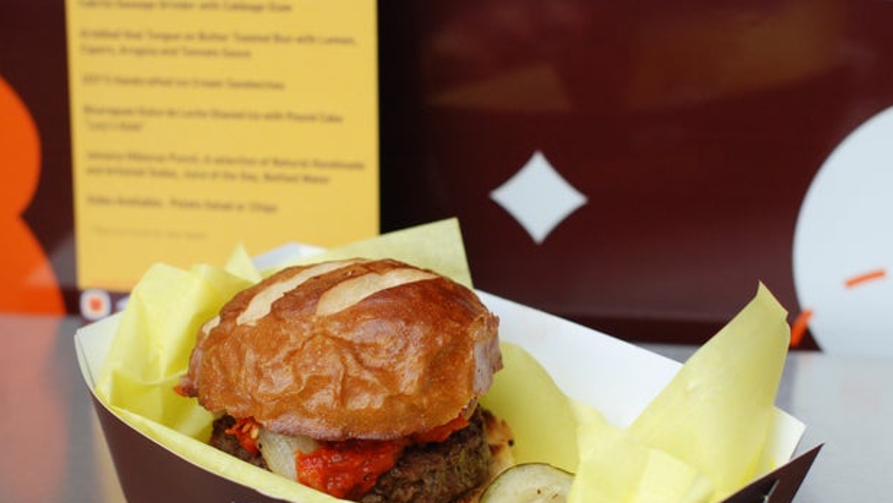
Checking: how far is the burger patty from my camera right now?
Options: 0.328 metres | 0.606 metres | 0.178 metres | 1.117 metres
0.606 metres
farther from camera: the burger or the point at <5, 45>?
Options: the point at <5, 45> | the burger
the point at <5, 45>
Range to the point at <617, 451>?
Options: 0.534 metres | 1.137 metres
0.534 metres
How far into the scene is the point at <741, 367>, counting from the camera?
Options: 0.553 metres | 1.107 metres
0.553 metres
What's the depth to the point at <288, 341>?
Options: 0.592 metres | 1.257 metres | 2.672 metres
0.592 metres
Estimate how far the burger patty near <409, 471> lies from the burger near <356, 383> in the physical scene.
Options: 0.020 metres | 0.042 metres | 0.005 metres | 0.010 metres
0.042 metres
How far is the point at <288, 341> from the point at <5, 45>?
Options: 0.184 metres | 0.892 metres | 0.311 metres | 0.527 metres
0.311 metres
